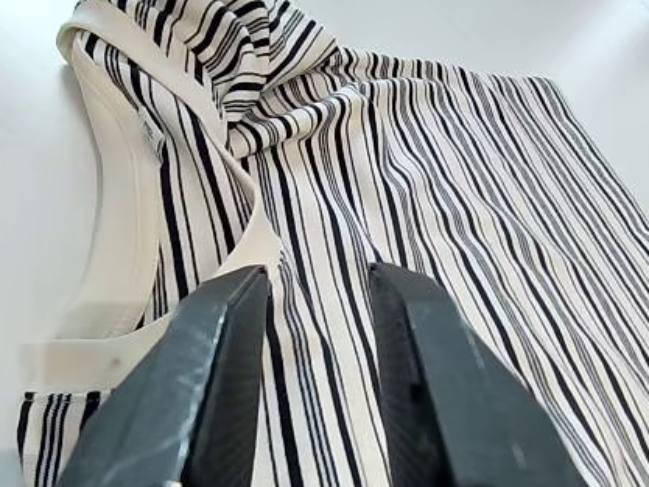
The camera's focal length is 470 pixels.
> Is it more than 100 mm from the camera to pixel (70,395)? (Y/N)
Y.
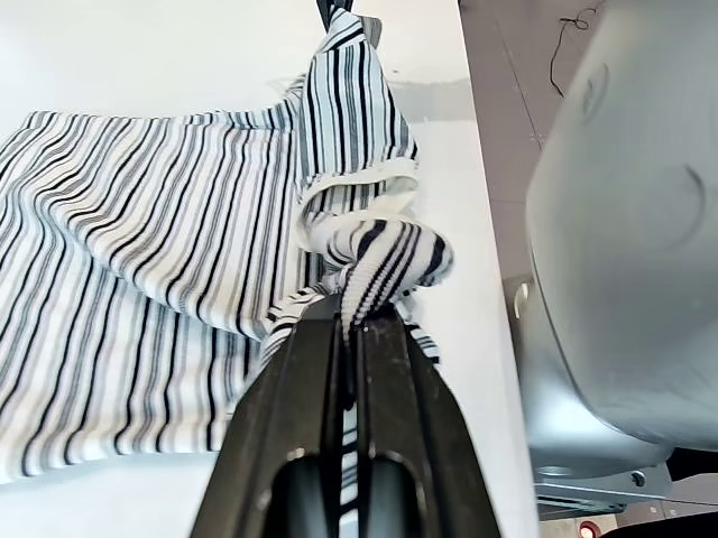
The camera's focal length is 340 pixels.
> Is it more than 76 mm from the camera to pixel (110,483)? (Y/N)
Y.
